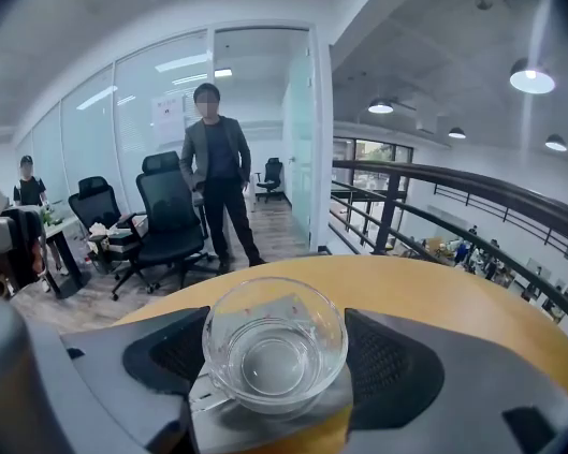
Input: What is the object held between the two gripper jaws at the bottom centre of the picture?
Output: A clear glass cup
Input: Depth of point <258, 142> minus depth of point <187, 178>? Reply in plain English.
Output: The gap is 2.56 metres.
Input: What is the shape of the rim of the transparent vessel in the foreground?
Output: Round
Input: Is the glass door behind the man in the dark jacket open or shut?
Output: Open
Input: Give me the depth of point <267, 166>. Reply in plain English.
Output: Close to 3.95 metres.
